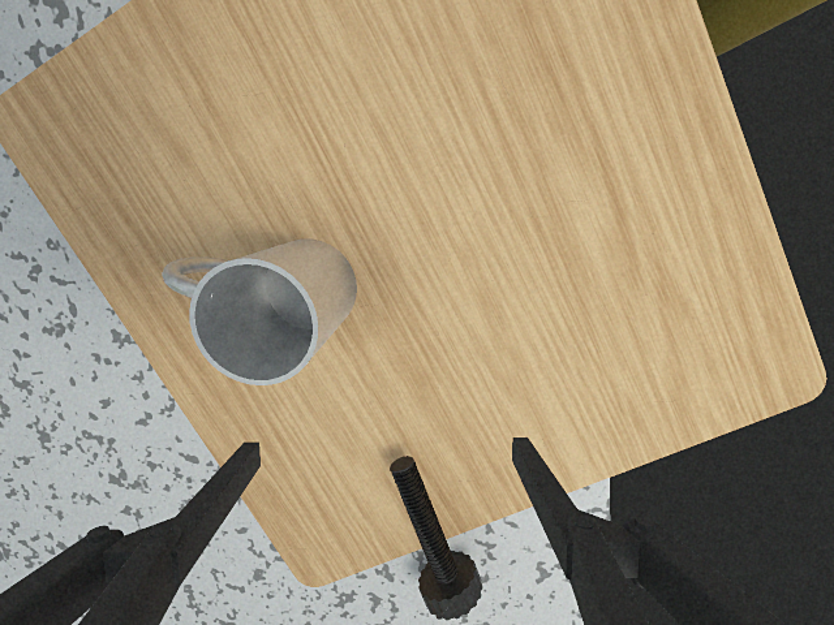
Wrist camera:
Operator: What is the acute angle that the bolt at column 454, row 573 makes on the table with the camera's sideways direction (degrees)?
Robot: 70°
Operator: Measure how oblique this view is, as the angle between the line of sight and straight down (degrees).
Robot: 15°
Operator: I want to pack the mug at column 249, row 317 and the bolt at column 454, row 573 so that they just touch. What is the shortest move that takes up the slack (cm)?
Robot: 10.9 centimetres
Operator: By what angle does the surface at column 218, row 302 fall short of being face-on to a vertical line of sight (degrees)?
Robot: 90°
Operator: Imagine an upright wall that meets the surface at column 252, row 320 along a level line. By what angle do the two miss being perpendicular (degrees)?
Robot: 90°
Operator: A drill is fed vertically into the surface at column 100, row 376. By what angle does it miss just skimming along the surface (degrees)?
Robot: 90°
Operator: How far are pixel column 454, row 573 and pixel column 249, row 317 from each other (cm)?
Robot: 24.9 centimetres
